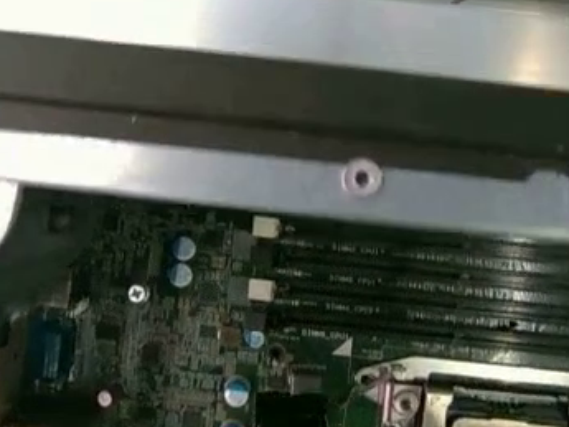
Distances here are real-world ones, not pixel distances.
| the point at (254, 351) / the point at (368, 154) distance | 6.3 inches |
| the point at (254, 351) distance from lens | 9.0 inches |
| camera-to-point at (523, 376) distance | 9.1 inches |
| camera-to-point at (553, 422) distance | 9.0 inches |
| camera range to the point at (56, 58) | 3.0 inches |
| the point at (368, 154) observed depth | 3.2 inches |
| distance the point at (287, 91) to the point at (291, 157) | 0.3 inches |
